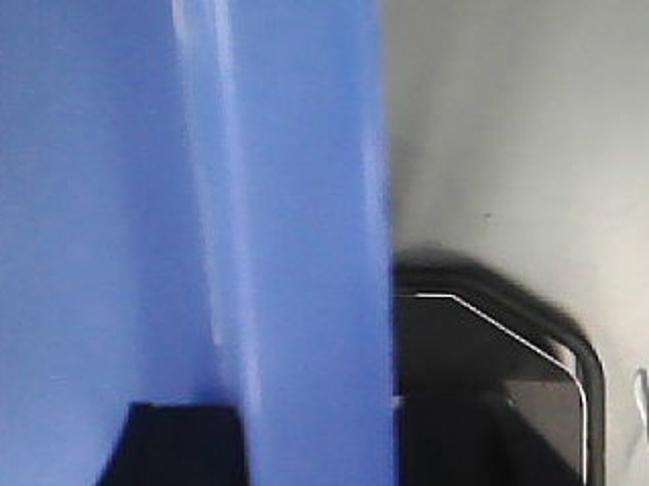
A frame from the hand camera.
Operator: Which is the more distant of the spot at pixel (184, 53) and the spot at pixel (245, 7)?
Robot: the spot at pixel (184, 53)
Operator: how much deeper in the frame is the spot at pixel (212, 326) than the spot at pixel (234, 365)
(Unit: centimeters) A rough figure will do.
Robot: about 4 centimetres
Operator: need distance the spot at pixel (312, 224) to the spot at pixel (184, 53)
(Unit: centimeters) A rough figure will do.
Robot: about 5 centimetres
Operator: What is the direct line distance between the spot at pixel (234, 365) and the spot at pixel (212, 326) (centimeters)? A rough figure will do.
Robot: about 4 centimetres
